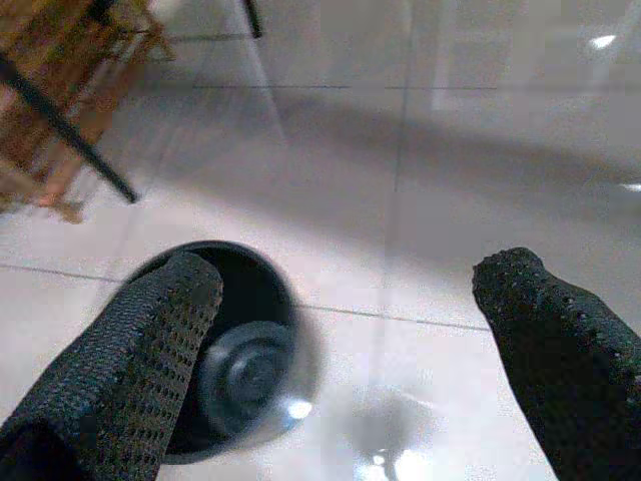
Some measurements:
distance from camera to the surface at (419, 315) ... 67.2cm
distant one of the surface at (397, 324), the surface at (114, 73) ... the surface at (114, 73)
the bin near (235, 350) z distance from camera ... 67.9cm
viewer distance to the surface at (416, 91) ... 89.1cm
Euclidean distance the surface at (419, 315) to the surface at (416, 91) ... 50.0cm
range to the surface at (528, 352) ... 8.0cm
